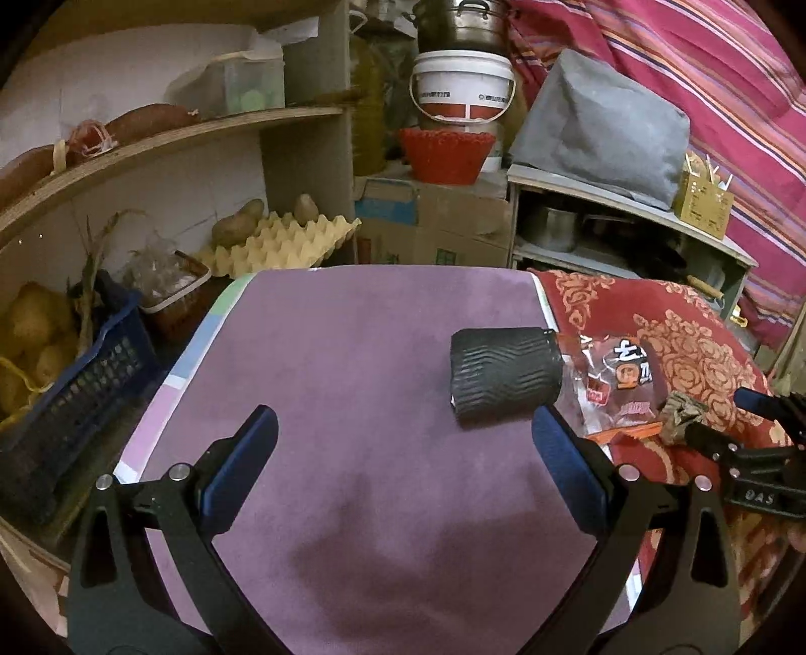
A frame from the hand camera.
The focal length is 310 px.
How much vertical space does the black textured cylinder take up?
I'd say 51 millimetres.
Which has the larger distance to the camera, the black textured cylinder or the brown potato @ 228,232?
That would be the brown potato.
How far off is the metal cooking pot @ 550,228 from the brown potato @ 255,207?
They're about 750 millimetres apart.
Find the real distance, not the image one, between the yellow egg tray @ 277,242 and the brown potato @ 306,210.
Close to 107 millimetres.
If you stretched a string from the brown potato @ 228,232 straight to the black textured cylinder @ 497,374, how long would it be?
roughly 596 millimetres
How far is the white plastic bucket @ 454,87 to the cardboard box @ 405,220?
Looks like 433 millimetres.
